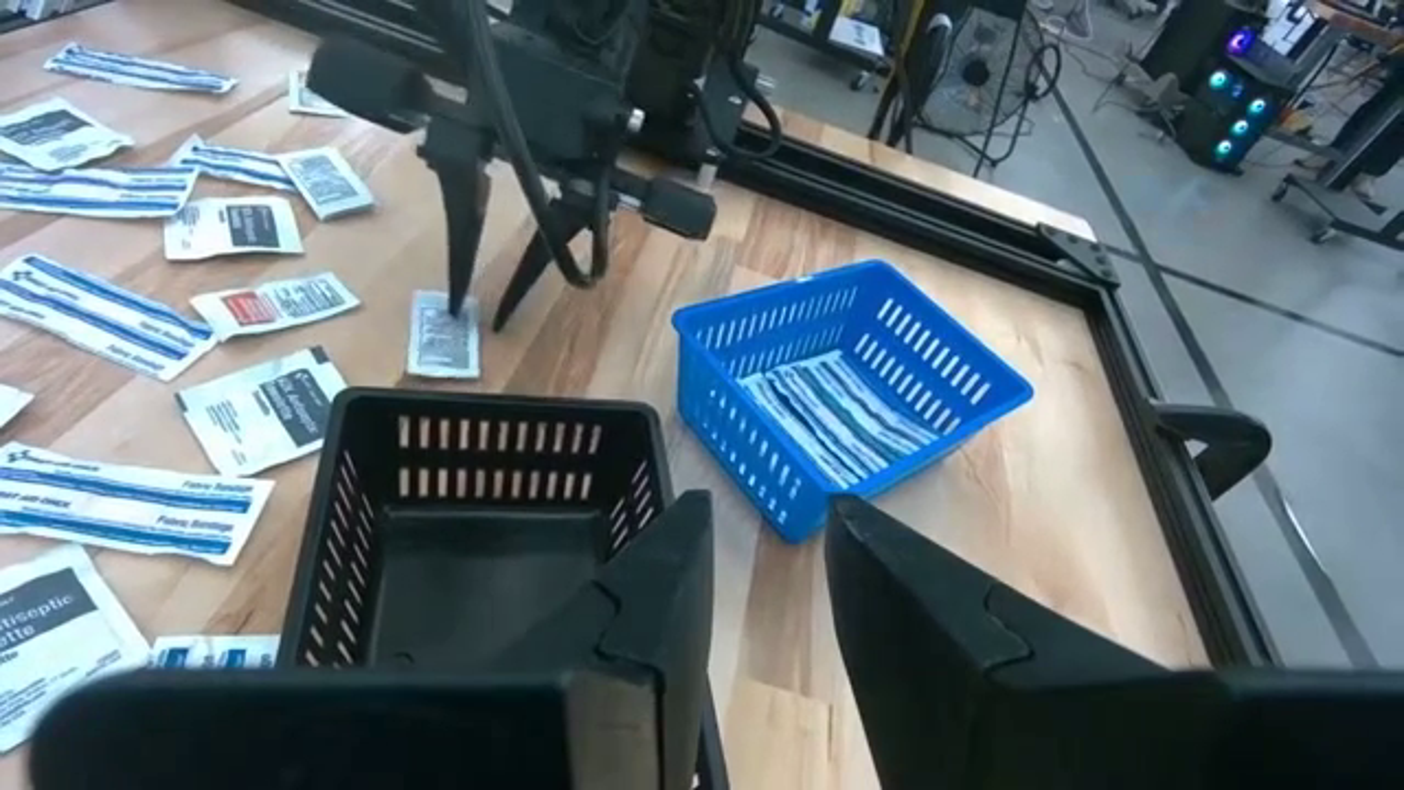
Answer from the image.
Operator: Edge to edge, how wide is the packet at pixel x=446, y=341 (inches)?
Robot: 1.2 inches
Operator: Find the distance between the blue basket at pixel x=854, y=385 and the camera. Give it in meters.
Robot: 0.402 meters
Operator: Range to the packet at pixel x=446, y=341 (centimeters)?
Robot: 34.5 centimeters
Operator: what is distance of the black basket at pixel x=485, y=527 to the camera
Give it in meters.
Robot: 0.280 meters
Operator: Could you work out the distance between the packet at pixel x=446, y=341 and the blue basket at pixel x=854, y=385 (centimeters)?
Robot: 21.8 centimeters
